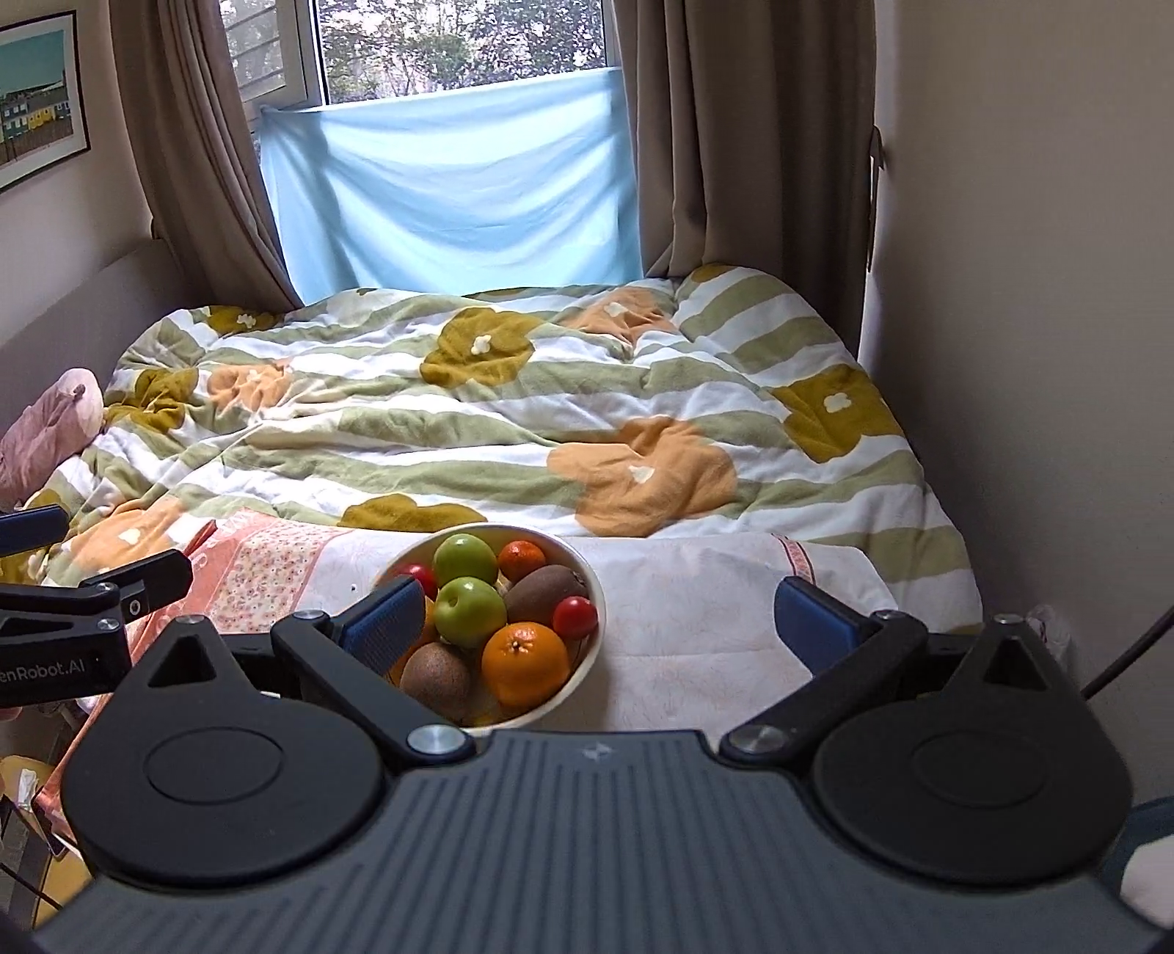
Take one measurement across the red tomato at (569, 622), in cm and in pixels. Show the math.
Physical size ≈ 3.2 cm
Endpoints: (558, 634), (590, 602)
Size in pixels = √((590 - 558)² + (634 - 602)²) = 45 px
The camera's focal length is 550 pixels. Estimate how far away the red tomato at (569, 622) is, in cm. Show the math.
Depth = focal length × physical size / size in pixels = 550 × 3.2 / 45 = 39.1 cm
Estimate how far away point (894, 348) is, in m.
1.175
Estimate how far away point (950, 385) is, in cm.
93.7
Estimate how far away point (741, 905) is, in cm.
3.4
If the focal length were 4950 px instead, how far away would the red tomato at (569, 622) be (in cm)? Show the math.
Depth = focal length × physical size / size in pixels = 4950 × 3.2 / 45 = 352.0 cm
